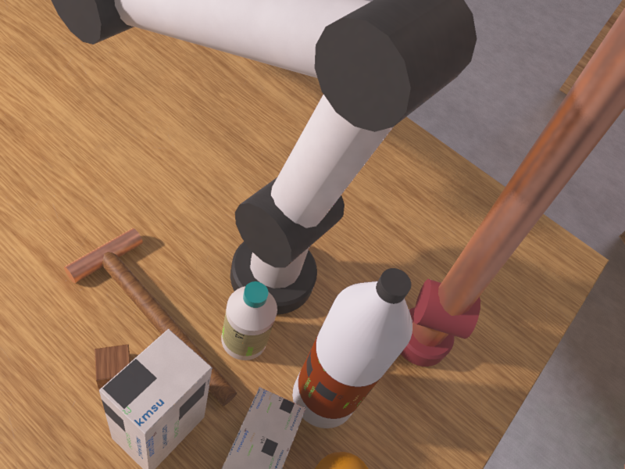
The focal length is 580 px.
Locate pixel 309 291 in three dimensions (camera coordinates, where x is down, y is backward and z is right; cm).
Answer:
(8.3, -84.5, -0.4)

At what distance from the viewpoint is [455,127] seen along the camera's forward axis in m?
2.188

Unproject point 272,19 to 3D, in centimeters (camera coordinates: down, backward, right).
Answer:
(-19.1, -51.5, -3.6)

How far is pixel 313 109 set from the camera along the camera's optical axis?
1.115 meters

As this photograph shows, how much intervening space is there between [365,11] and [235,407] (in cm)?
52.3

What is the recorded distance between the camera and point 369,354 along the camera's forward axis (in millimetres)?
578

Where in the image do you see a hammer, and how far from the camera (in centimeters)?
(141, 298), 79.3 centimeters

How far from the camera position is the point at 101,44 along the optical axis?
1.101 meters

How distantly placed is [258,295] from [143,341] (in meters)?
0.194

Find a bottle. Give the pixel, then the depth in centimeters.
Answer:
(354, 349), 57.9 centimeters

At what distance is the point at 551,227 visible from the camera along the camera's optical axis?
3.491 feet

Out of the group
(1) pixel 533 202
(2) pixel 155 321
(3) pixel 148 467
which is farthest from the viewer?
(2) pixel 155 321

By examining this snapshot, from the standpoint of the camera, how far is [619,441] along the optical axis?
5.173 ft

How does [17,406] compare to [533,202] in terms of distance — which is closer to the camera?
[533,202]

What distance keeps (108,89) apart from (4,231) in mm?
335

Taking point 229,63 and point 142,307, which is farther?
point 229,63

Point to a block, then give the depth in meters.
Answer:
(110,363), 0.727 meters

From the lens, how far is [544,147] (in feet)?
1.839

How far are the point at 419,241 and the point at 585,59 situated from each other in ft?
5.812

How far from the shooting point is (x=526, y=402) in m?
1.587
